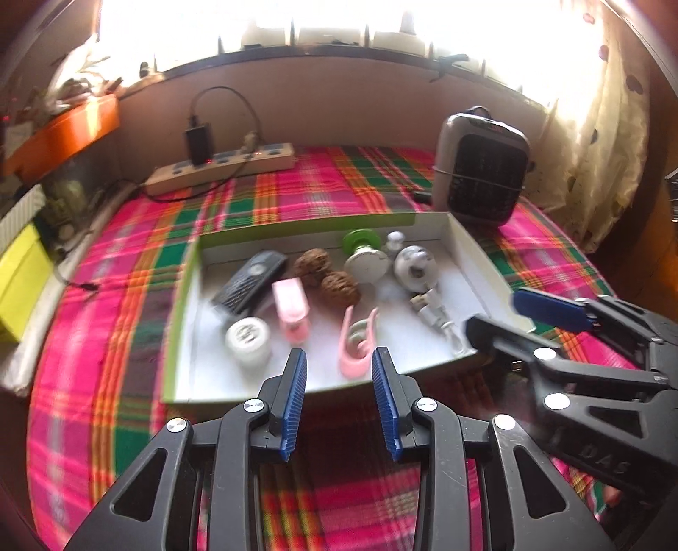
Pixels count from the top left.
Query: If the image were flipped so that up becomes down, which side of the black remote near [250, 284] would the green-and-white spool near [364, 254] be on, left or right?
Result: Right
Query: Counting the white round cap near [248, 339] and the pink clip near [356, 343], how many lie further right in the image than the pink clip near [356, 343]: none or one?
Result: None
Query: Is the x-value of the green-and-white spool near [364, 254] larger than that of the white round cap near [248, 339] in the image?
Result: Yes
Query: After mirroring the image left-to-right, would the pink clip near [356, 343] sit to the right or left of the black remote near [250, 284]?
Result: Left
